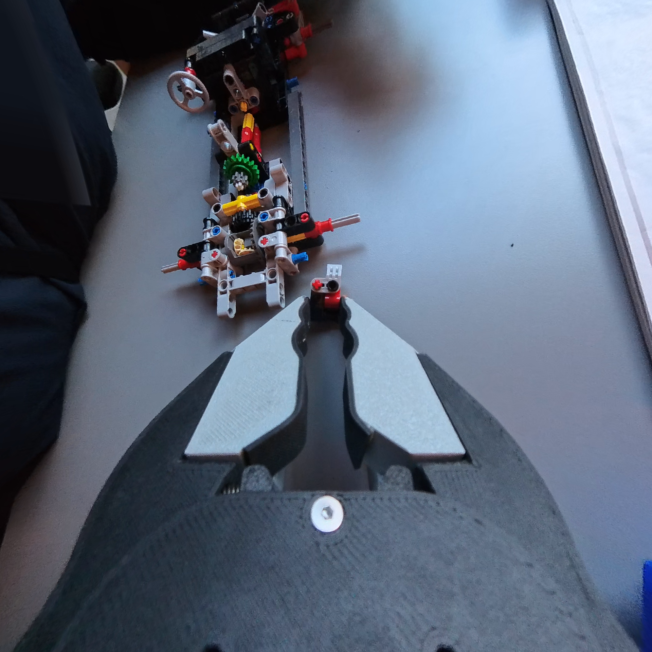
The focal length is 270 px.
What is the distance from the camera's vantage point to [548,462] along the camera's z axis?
0.111 meters

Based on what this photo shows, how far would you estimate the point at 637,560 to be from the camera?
9.7cm

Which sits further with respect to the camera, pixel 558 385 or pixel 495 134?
pixel 495 134

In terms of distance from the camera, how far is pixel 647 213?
118 mm

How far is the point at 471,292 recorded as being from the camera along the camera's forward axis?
13.7 centimetres

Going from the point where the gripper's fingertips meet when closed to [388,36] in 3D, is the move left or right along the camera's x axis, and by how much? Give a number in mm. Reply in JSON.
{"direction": "right", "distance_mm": 46}

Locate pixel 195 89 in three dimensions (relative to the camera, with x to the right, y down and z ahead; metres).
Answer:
(-0.082, -0.148, 0.172)

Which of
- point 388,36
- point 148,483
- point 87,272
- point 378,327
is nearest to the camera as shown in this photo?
point 148,483

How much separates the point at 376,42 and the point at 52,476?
381mm

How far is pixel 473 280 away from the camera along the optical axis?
13.8 cm

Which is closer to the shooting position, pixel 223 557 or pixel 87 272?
pixel 223 557

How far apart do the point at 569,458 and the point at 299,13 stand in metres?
0.323

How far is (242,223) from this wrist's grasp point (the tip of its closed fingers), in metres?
0.069

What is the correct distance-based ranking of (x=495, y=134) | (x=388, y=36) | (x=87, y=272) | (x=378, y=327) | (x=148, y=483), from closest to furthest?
1. (x=148, y=483)
2. (x=378, y=327)
3. (x=495, y=134)
4. (x=388, y=36)
5. (x=87, y=272)

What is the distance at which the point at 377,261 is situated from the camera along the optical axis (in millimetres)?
156

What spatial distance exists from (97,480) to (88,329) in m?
0.110

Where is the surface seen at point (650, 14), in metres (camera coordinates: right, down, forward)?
(0.167, -0.161, 0.141)

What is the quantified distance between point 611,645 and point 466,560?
0.021m

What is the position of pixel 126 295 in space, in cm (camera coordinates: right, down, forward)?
(-15.3, -2.4, 21.0)

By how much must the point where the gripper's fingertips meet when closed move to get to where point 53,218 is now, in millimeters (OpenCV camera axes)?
(-196, -64, 45)

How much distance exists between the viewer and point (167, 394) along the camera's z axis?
175mm

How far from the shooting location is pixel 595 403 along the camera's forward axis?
0.365 feet

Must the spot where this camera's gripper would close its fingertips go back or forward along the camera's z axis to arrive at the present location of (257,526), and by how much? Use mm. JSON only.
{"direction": "back", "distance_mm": 105}

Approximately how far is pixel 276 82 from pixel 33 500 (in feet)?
1.117

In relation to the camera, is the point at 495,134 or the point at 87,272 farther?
the point at 87,272

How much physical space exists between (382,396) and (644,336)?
12.0 cm

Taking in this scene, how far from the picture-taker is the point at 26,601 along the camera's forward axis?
16.6cm
